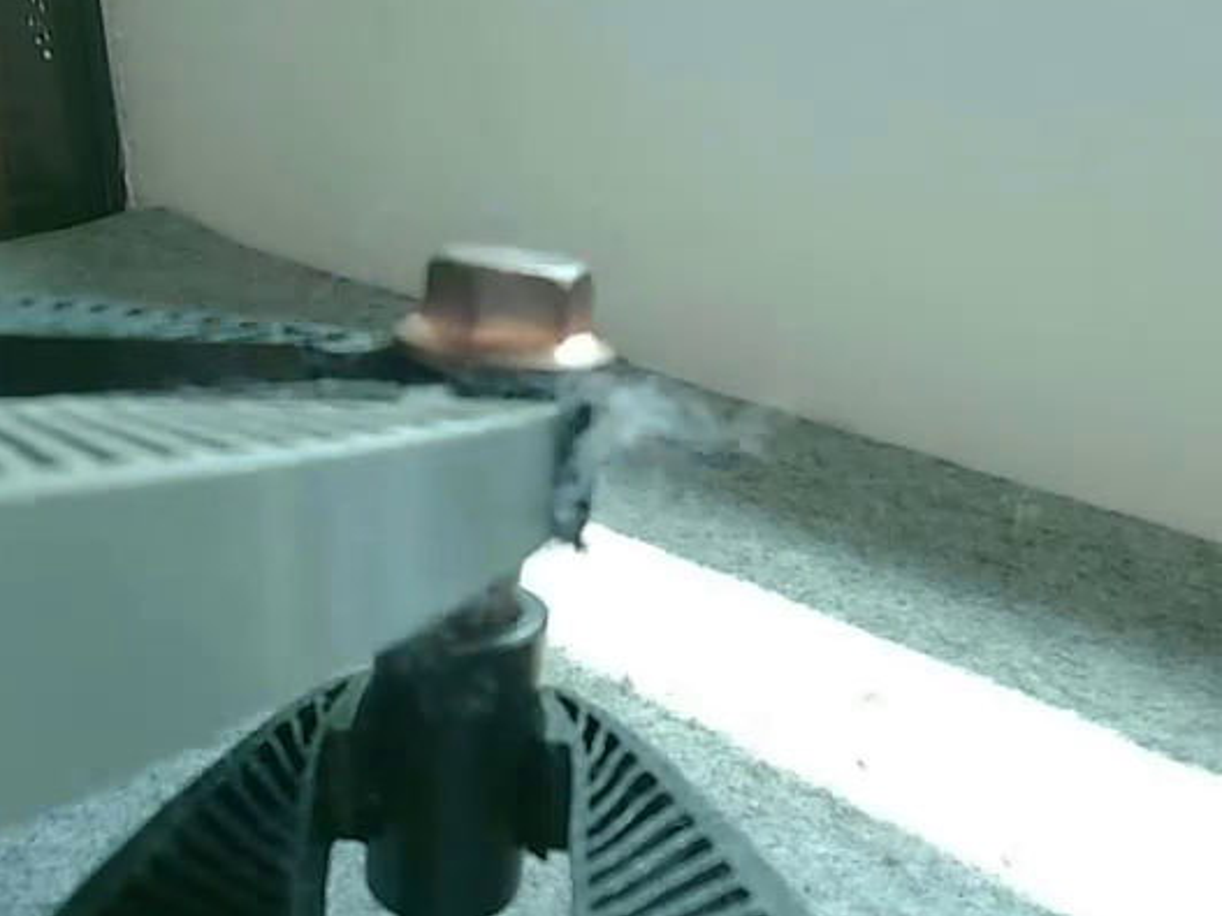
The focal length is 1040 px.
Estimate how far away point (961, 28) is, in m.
0.393
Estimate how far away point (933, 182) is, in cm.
42.0
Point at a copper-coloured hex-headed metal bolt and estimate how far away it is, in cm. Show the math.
Pixel: (504, 309)
Edge pixels: (504, 366), (511, 248)
Span in the image = √((511 - 504)² + (366 - 248)²) = 118 px
Physical span ≈ 1.2 cm
Depth = focal length × physical span / span in the image = 1040 × 1.2 / 118 = 10.6 cm
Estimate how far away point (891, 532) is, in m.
0.406
